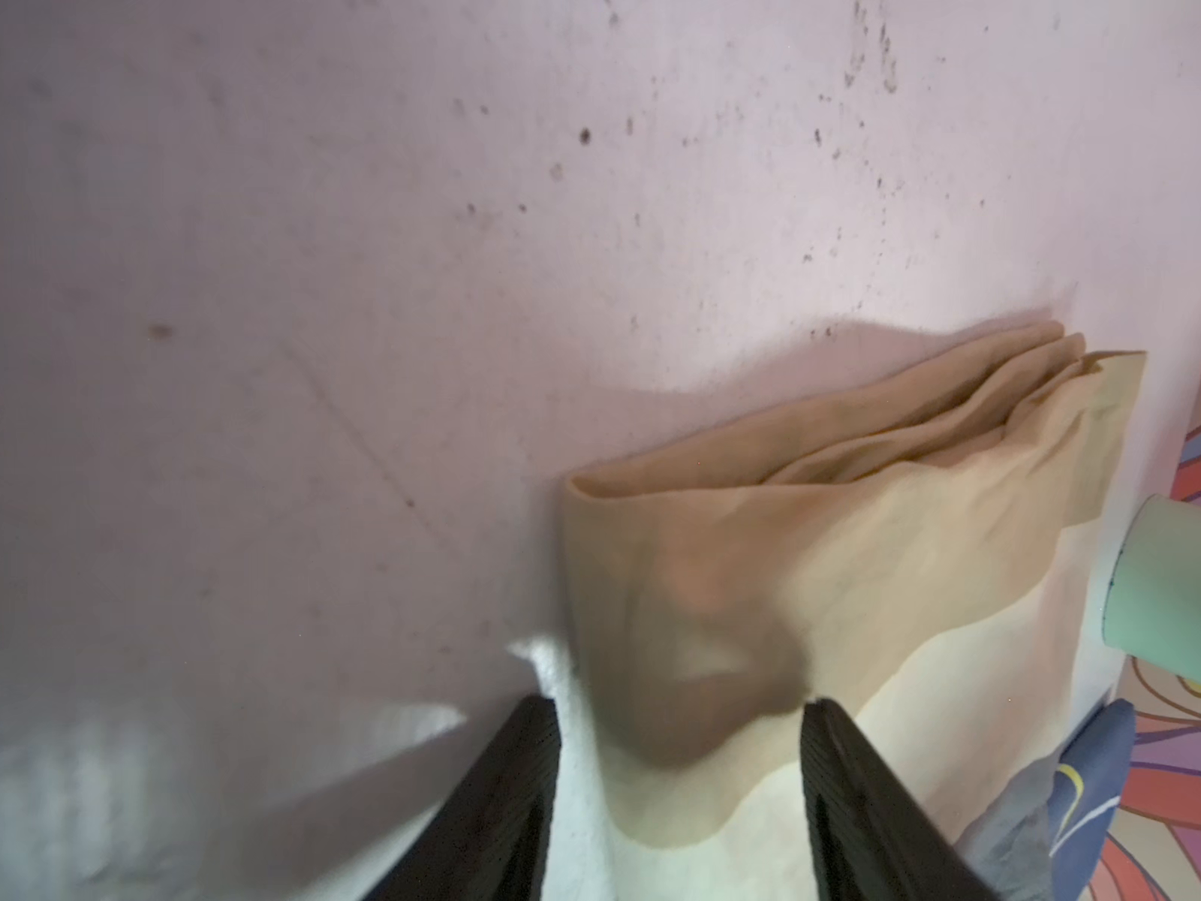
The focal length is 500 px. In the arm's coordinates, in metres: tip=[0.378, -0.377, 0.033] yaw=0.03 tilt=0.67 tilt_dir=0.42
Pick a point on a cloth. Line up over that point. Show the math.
Cloth: at (1094, 764)
Spot straight below the gripper: (630, 678)
Error right in the image ≈ 0.347 m
Error up in the image ≈ -0.207 m
Image right, in the arm's axes = (cos(yaw), sin(yaw)) = (cos(0.03), sin(0.03)) = (1.000, 0.030)
Image up, in the arm's axes = (-sin(yaw), cos(yaw)) = (-0.030, 1.000)
Move = error right × image right + error up × image up = 0.347 × (1.000, 0.030) + (-0.207) × (-0.030, 1.000) = (0.353, -0.197) m
New position = tip + move = (0.378, -0.377) + (0.353, -0.197) = (0.731, -0.574) m
Distance to move = √(0.353² + (-0.197)²) = 0.404 m
Already lined up (within 0.02 m)? 0.404 ≥ 0.02, so no
